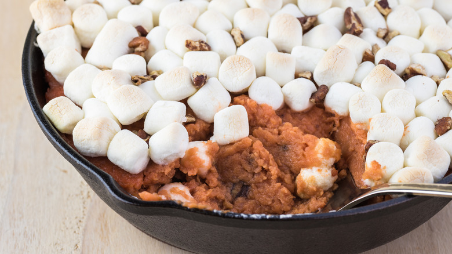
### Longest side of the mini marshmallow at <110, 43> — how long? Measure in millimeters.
18

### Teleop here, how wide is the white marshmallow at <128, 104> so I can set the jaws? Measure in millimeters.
12

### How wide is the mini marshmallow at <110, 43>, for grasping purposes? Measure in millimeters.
11

